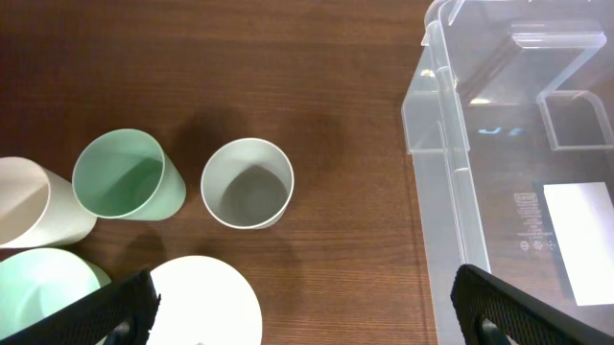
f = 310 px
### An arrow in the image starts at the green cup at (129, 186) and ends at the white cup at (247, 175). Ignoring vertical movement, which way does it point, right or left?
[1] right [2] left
1

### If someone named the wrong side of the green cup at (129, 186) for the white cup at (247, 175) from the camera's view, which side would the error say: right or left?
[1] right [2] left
2

